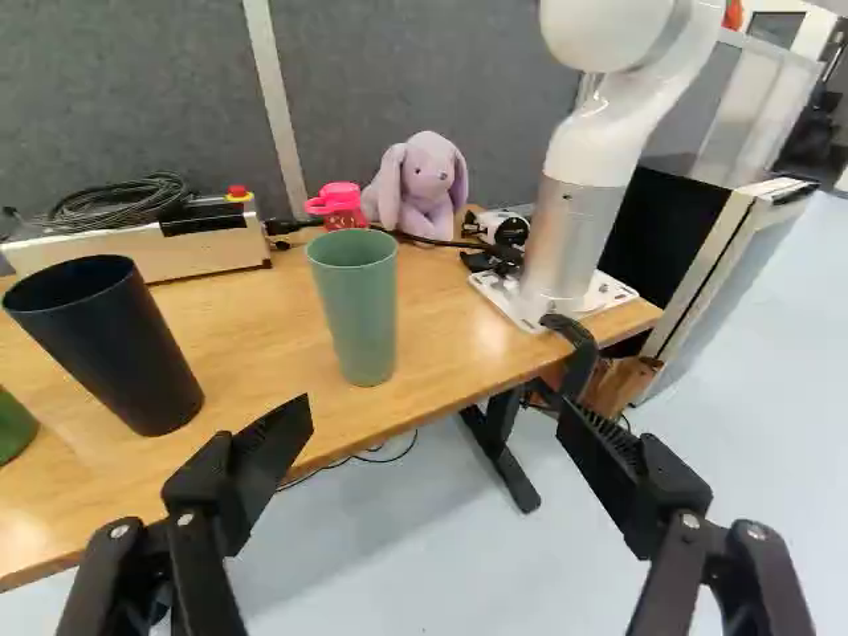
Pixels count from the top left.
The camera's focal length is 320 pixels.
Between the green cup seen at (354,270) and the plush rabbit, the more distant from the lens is the plush rabbit.
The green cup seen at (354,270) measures 6.9 centimetres across.
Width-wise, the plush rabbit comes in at 19.6 centimetres.
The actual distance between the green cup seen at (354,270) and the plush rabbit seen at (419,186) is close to 40.5 centimetres.
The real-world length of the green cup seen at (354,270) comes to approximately 16.9 centimetres.
